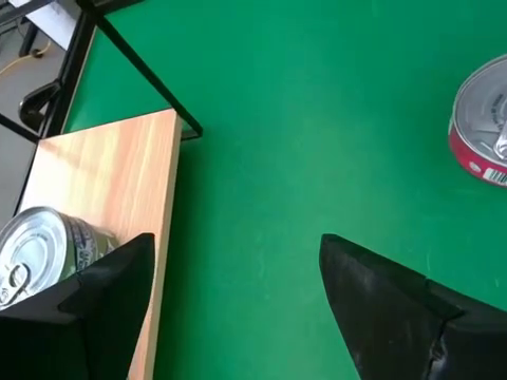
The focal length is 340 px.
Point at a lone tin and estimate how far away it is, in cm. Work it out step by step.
Pixel: (504, 116)
Edge pixels: (494, 58), (494, 184)
Size in pixels = 184 - 58 = 126 px
Physical size ≈ 7.9 cm
Distance = focal length × physical size / size in pixels = 340 × 7.9 / 126 = 21.3 cm
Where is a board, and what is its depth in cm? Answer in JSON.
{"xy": [108, 174], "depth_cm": 33.2}
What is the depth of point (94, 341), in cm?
6.6
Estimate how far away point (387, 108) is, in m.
0.275
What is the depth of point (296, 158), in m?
0.296
